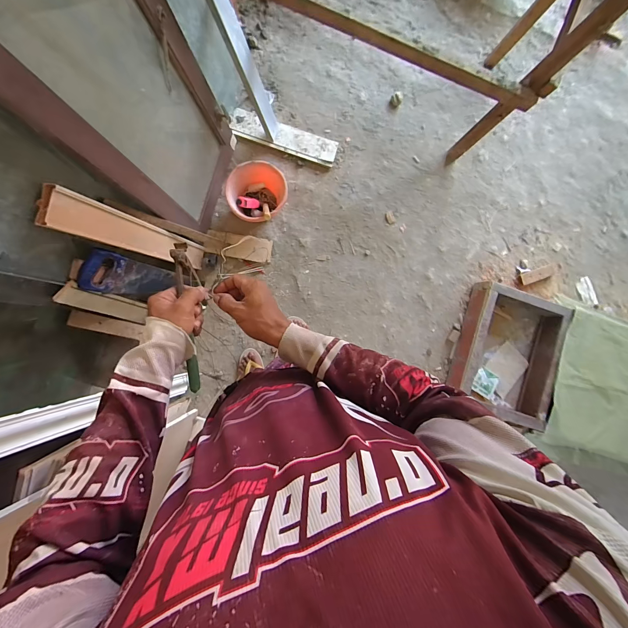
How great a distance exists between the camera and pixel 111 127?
30.93 inches

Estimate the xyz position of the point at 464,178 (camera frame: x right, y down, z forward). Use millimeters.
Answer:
(738, -663, 1465)

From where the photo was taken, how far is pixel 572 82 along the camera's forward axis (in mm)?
1484

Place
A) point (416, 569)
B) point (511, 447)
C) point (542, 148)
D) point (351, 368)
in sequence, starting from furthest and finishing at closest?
point (542, 148)
point (351, 368)
point (511, 447)
point (416, 569)

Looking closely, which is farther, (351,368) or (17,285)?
(17,285)

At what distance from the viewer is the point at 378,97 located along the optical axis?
1.38 m

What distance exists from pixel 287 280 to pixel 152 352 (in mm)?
1019

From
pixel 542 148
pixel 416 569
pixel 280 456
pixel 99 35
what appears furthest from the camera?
pixel 542 148

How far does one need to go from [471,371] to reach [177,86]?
1.57 metres

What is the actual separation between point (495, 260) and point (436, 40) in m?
1.08

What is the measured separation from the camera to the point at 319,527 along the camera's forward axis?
0.611 ft

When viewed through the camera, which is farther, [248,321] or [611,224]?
[611,224]

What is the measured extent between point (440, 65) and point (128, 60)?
95.1 cm

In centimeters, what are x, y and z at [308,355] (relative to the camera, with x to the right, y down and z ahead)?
(-0.7, 5.9, 42.2)

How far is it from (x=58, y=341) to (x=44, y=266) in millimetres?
431

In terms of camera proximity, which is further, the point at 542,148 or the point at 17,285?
the point at 542,148

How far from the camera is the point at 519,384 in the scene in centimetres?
150.9

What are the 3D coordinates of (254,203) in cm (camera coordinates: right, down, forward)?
(-25.2, -46.7, 126.0)

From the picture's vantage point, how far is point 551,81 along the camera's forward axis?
37.74 inches

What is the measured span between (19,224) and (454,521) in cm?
98.2

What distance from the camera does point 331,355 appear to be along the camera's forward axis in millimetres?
419

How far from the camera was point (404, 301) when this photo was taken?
4.716ft

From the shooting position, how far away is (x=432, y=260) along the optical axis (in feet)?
4.78
